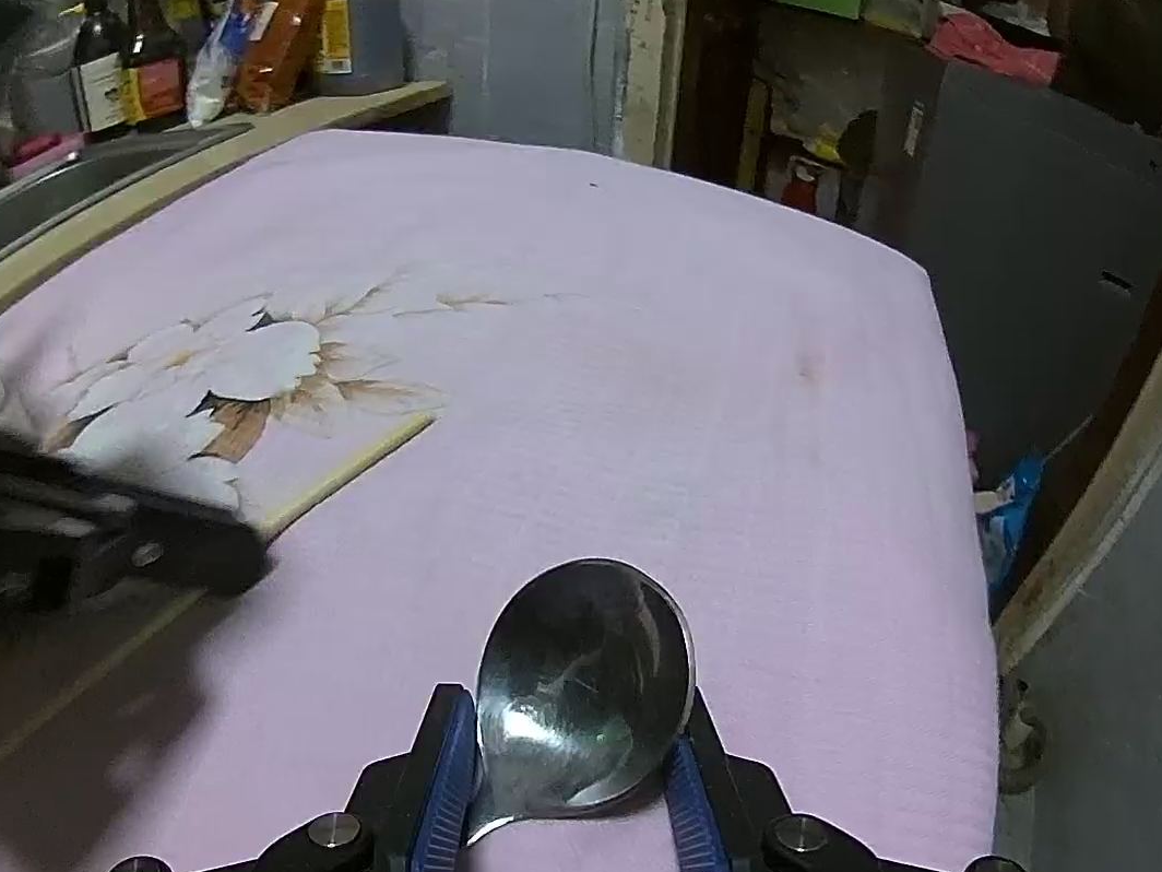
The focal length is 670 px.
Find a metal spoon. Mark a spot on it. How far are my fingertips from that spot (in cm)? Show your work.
Where the fingertips would meet: pixel (562, 718), depth ≈ 12.9 cm
Metal spoon: pixel (584, 673), depth ≈ 11.5 cm
Ahead = object depth - fingertip depth = 11.5 - 12.9 = -1.4 cm
Right of the fingertips ≈ 0.4 cm
Down from the fingertips ≈ -1.2 cm
Straight-line distance = sqrt(ahead^2 + right^2 + down^2) = sqrt((-1.4)^2 + 0.4^2 + (-1.2)^2) = 1.9 cm
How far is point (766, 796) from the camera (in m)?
0.088
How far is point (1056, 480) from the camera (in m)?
0.825
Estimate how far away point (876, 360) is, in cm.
23.9
